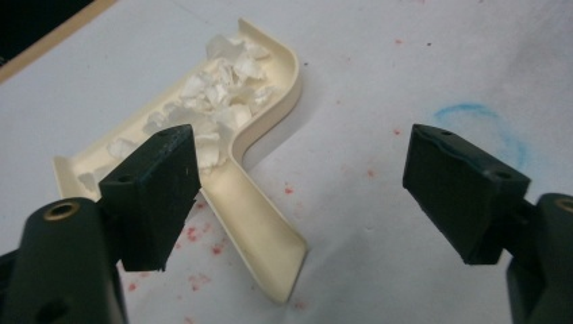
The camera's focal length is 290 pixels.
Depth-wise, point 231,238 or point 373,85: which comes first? Point 231,238.
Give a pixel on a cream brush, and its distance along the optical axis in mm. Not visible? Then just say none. none
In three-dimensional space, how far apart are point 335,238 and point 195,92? 141 millimeters.
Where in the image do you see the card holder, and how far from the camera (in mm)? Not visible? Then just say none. none
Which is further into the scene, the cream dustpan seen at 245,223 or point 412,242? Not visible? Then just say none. The cream dustpan seen at 245,223.
